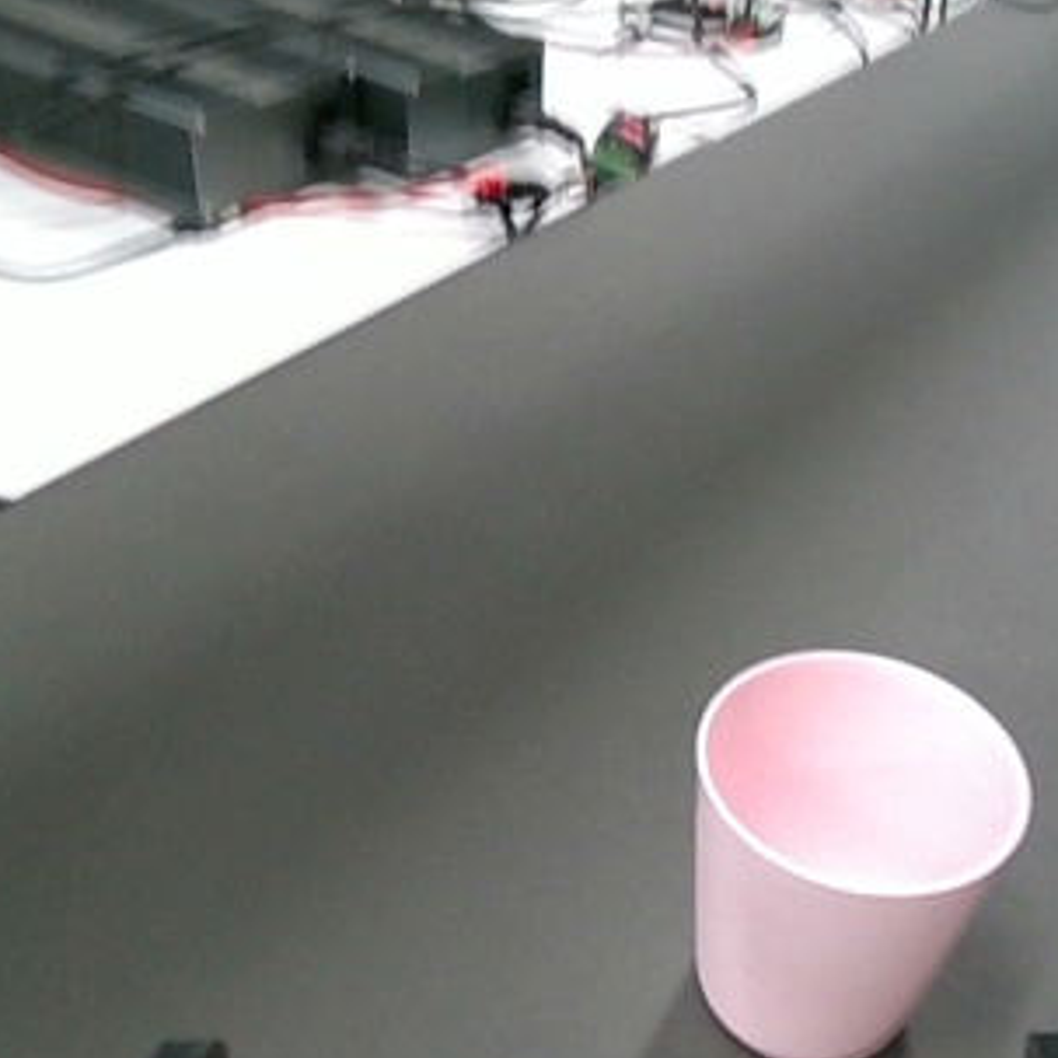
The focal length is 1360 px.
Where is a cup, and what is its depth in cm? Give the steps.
Position in the image: (860, 790)
Opposite edges: (862, 654), (862, 1056)
Span in pixels = 1056 − 654 = 402 px
True span ≈ 9.7 cm
Distance = focal length × true span / span in pixels = 1360 × 9.7 / 402 = 32.8 cm
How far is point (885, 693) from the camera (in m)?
0.334
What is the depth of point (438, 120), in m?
0.722
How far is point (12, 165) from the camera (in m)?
0.685
